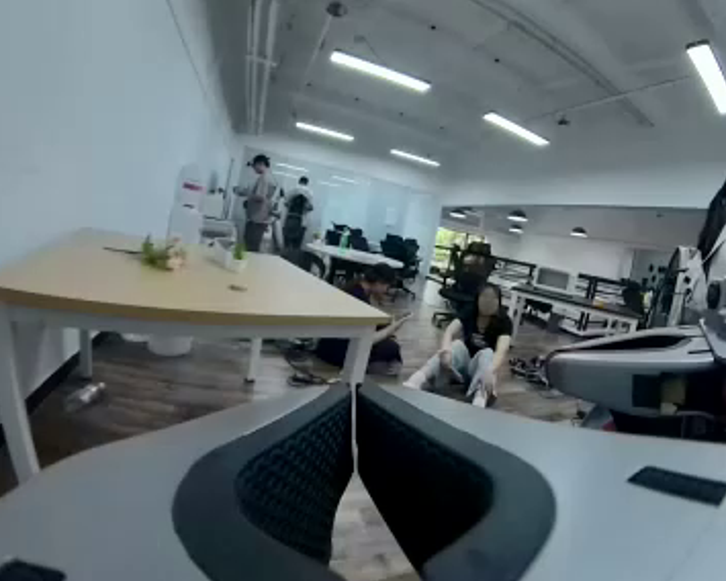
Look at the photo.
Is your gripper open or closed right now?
It looks closed or nearly closed.
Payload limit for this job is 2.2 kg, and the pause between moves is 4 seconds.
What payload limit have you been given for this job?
The payload limit for this job is 2.2 kg.
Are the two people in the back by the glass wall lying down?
No, the two people in the back by the glass wall are standing up.
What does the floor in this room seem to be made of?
The floor seems to be made of wood or wood-look planks.
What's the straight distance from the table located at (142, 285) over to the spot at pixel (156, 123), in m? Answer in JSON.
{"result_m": 1.84}
